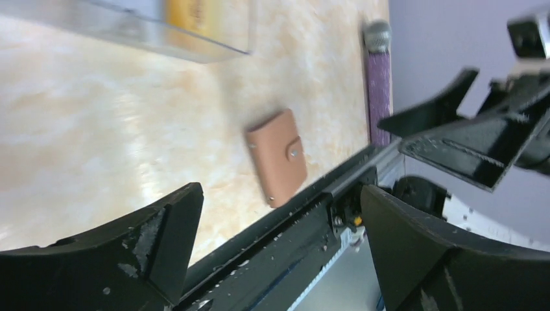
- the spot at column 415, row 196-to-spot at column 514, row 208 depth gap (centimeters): 21.2
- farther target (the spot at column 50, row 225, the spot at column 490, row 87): spot at column 490, row 87
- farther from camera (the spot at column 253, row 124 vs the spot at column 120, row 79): spot at column 253, row 124
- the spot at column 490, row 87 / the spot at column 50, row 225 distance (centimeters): 41.6
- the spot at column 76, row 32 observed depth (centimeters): 19.5
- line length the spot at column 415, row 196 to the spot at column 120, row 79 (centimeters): 42.5
